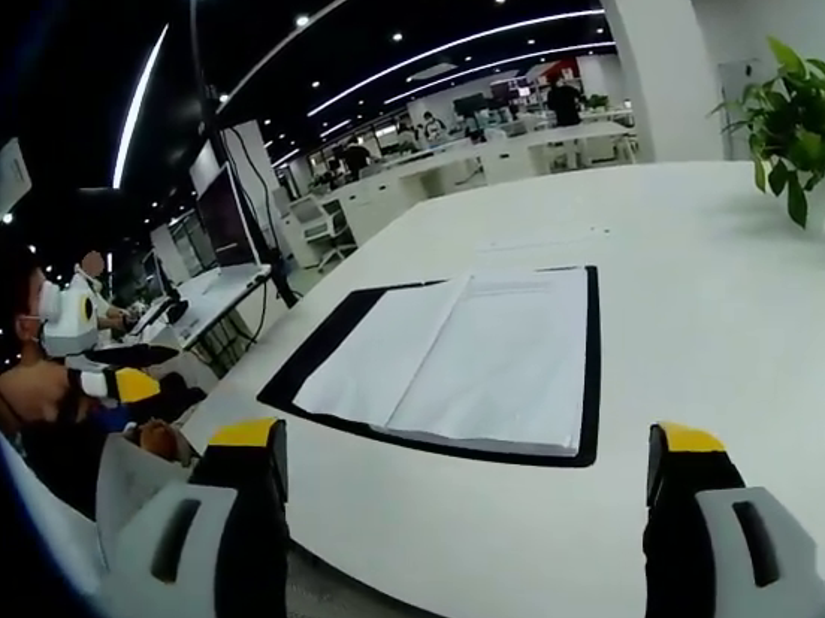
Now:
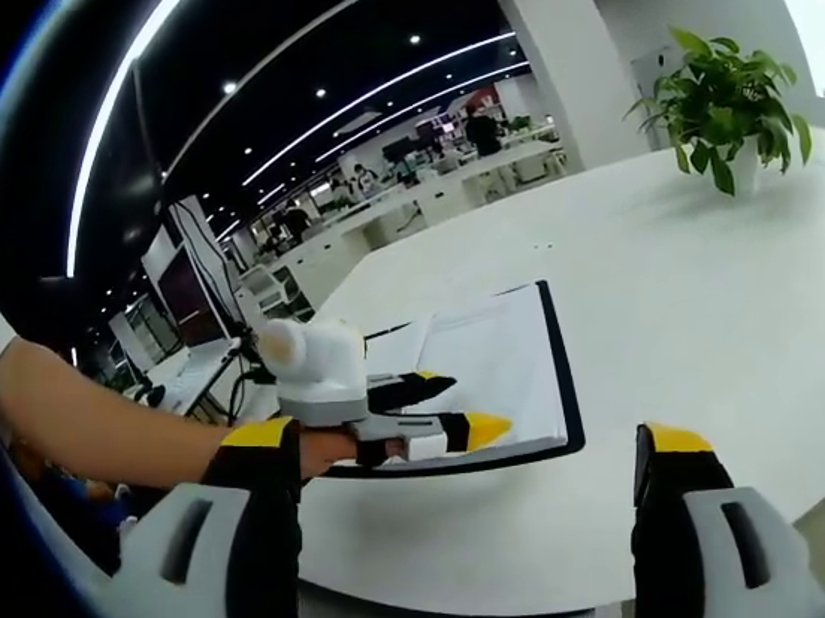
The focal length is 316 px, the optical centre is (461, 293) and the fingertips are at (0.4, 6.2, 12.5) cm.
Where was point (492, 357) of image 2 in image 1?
[522, 337]
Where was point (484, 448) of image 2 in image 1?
[487, 438]
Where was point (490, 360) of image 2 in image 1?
[519, 340]
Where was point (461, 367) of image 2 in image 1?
[487, 341]
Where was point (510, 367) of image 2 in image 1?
[537, 354]
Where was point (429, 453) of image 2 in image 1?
[432, 427]
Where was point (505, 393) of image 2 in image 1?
[525, 381]
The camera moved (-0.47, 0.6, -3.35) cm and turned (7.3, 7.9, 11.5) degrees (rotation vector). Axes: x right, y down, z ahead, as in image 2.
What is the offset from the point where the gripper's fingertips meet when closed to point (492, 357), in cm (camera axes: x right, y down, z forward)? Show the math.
Same point in image 1: (522, 337)
Lens distortion: too large to triangulate
Depth by eye ≈ 38.2 cm
Right of the camera ≈ 3.8 cm
Down from the camera ≈ 7.9 cm
Offset = (right, down, depth) − fingertips = (3.8, 7.9, 38.2) − (0.4, 6.2, 12.5) = (3.4, 1.7, 25.7) cm
Between the fingers? no
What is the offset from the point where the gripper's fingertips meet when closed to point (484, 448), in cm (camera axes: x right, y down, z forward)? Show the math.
Same point in image 1: (487, 438)
Lens distortion: too large to triangulate
Depth by eye ≈ 26.4 cm
Right of the camera ≈ 2.2 cm
Down from the camera ≈ 14.2 cm
Offset = (right, down, depth) − fingertips = (2.2, 14.2, 26.4) − (0.4, 6.2, 12.5) = (1.8, 8.0, 13.9) cm
Between the fingers? no
